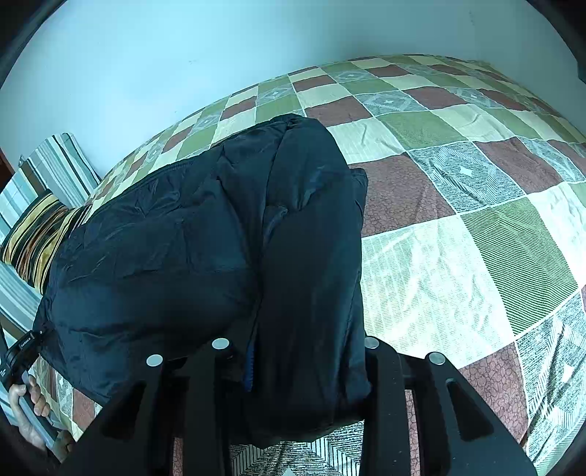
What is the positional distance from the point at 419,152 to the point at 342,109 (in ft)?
0.57

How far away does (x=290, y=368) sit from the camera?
0.08m

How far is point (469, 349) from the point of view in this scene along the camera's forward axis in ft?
0.31

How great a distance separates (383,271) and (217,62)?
823 millimetres

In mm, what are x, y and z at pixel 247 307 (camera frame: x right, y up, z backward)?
(-29, -36, -125)

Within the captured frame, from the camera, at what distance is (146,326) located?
13.1cm

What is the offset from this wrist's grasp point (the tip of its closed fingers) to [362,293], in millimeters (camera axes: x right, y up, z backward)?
(42, 4, -12)

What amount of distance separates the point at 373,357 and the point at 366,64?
0.69 meters

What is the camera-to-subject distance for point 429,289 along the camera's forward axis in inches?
4.99

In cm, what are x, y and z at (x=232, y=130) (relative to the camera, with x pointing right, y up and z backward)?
(-13.1, 23.1, -40.0)

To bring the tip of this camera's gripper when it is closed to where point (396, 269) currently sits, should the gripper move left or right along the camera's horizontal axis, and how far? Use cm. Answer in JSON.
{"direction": "right", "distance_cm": 6.7}

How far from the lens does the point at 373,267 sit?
0.493 feet

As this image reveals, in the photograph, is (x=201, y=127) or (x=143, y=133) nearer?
(x=201, y=127)

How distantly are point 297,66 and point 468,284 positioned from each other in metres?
0.78

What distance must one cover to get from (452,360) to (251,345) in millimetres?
112

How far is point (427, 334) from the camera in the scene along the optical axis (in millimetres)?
111

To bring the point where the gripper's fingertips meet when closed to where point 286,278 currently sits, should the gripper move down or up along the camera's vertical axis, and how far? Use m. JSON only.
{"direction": "up", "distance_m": 0.020}

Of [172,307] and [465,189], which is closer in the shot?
[172,307]

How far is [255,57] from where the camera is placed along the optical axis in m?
0.55

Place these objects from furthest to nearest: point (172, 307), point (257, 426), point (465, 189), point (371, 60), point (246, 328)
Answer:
1. point (371, 60)
2. point (465, 189)
3. point (172, 307)
4. point (246, 328)
5. point (257, 426)

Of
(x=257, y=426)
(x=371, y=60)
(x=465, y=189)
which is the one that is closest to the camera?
(x=257, y=426)

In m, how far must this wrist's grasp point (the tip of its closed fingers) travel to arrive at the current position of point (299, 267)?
0.03

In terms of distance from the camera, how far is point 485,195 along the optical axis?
149mm

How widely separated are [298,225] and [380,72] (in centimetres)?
53.8

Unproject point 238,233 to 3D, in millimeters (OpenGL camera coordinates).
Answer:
(-40, 8, -149)

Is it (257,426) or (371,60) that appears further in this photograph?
(371,60)

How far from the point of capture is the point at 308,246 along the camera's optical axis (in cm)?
11.1
